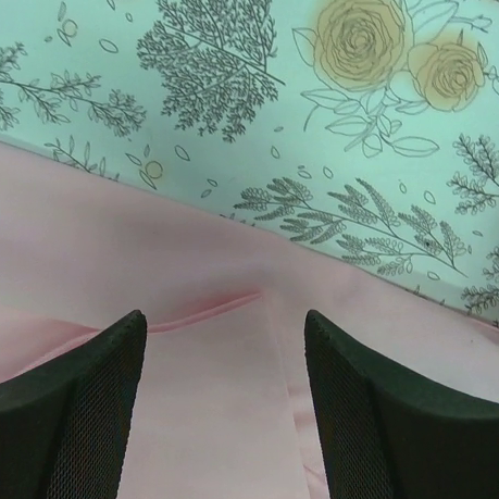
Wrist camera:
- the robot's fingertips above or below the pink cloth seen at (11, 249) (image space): below
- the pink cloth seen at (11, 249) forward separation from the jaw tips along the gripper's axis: 1.9 inches
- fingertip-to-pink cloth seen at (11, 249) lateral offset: left: 3.8 inches
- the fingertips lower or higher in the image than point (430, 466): higher
